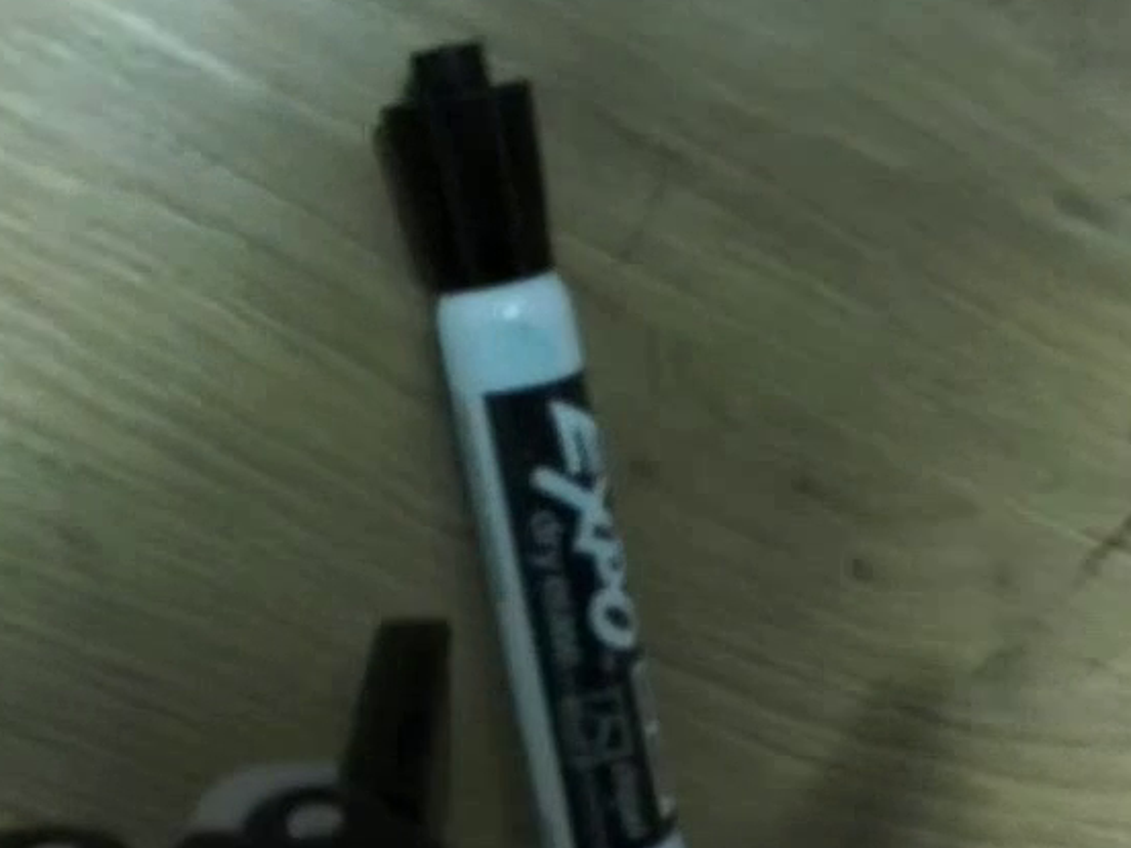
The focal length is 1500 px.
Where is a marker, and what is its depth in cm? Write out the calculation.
Position in the image: (560, 595)
Opposite edges: (473, 518), (608, 491)
Span in the image = √((608 − 473)² + (518 − 491)²) = 138 px
Real span ≈ 1.8 cm
Distance = focal length × real span / span in the image = 1500 × 1.8 / 138 = 19.6 cm
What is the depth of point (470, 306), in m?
0.192
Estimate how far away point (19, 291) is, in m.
0.194
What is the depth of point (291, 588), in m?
0.208
